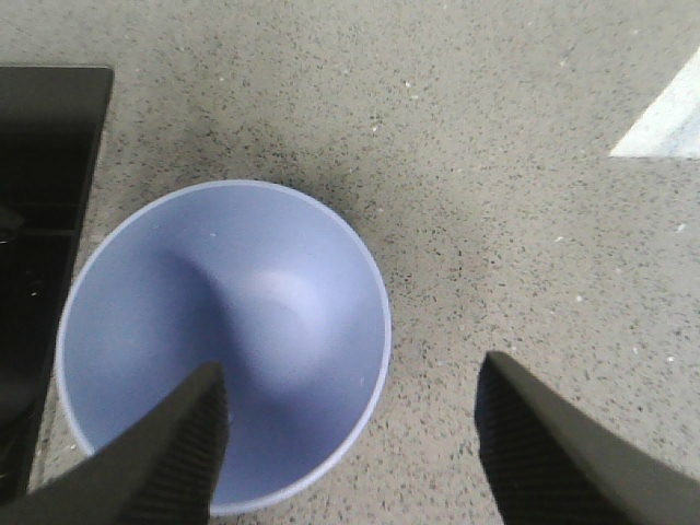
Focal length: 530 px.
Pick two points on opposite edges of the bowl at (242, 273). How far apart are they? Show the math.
Real span ≈ 14.7 cm
Opposite edges: (82, 269), (373, 408)
Span in the image = √((373 − 82)² + (408 − 269)²) = 322 px
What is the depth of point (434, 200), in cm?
33.6
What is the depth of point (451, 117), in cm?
35.6
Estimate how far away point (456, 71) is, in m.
0.368
